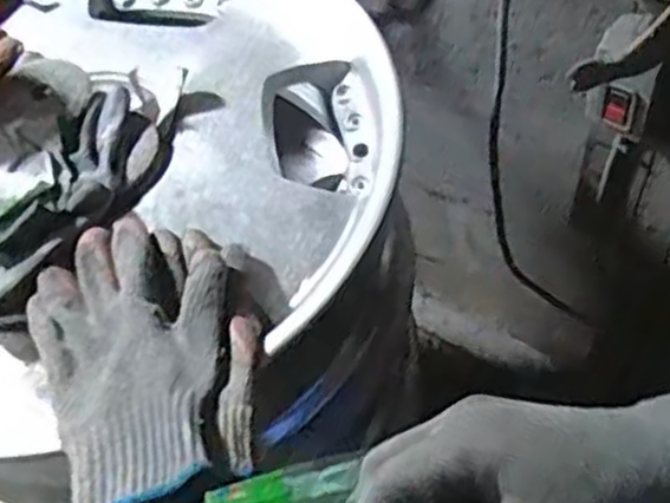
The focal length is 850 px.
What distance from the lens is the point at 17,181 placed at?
0.628 m

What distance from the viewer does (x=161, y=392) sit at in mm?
532

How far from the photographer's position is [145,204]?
645mm

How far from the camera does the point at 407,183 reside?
1159mm

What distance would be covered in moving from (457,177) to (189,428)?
2.212 ft

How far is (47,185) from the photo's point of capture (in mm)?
631

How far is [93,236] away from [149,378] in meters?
0.133

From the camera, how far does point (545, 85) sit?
2.828ft

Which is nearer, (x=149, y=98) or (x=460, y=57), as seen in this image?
(x=149, y=98)

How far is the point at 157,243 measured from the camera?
61.7 centimetres

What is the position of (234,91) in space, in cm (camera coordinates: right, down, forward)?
(-8.2, -13.2, 70.4)

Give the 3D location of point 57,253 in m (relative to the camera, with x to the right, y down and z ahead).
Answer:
(-0.196, 0.001, 0.625)

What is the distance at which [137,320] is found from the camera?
56.9 centimetres

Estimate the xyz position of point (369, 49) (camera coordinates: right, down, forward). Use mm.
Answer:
(29, -168, 696)

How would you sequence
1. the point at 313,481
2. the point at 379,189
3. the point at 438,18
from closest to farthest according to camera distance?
the point at 313,481, the point at 379,189, the point at 438,18

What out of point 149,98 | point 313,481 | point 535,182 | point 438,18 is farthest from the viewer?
point 535,182

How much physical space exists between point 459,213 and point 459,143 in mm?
148

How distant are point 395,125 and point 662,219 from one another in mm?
367

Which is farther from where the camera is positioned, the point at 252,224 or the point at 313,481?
the point at 252,224

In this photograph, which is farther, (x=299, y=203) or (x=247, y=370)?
(x=299, y=203)

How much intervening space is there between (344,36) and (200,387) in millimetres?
344

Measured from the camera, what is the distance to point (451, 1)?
2.836ft

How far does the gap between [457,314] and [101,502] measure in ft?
3.163
